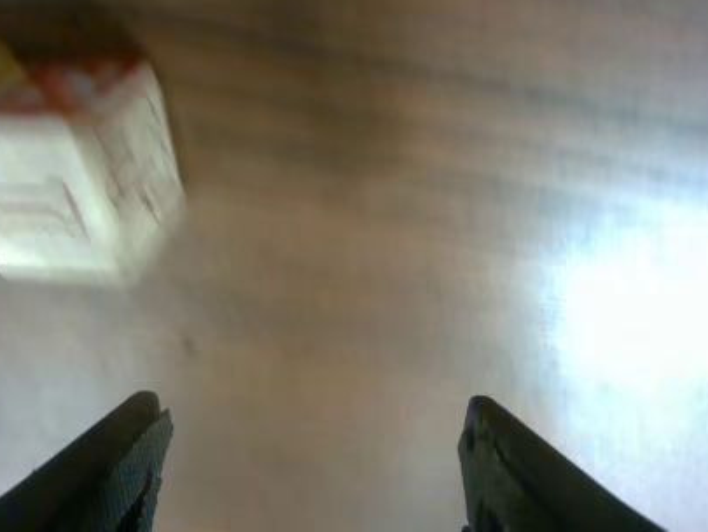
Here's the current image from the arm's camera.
**Question:** how far sideways is the blocks at pixel column 44, row 200 from the tool tip
Report lengths in cm.
**Answer:** 4.7cm to the left

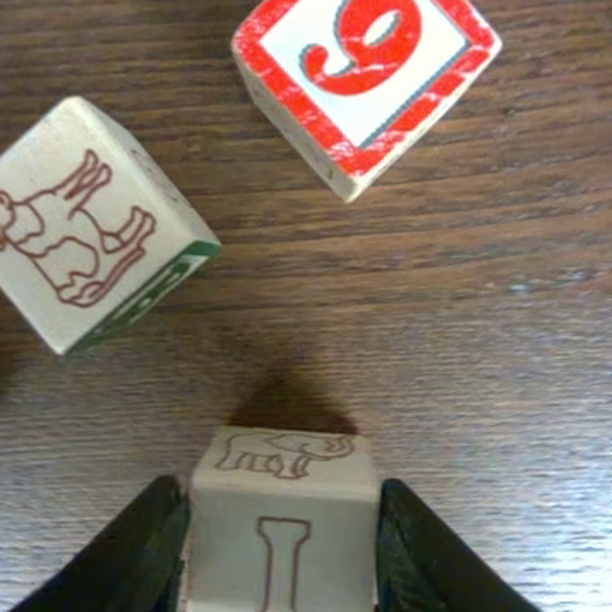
**Question:** how far sideways is the cow block at pixel column 79, row 222 from the tool tip
Report lengths in cm.
**Answer:** 3.1cm to the left

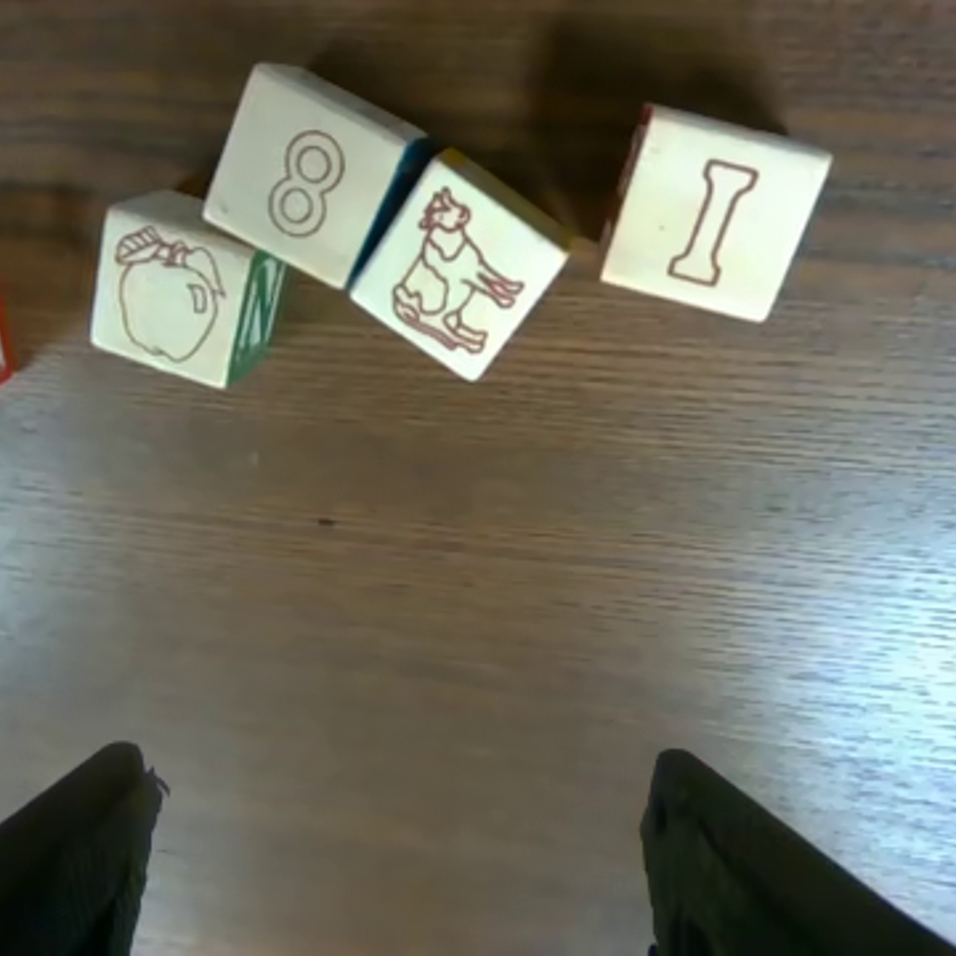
**Question:** how far sideways is the apple block at pixel column 181, row 288 from the tool tip
Report lengths in cm.
**Answer:** 4.2cm to the left

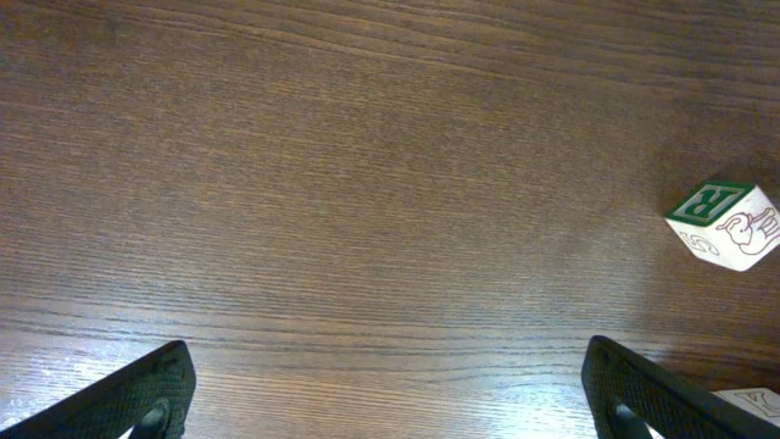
**Question:** how far sideways is the pale wooden cube at pixel column 722, row 227 from the tool tip
Report lengths in cm.
**Answer:** 15.7cm to the right

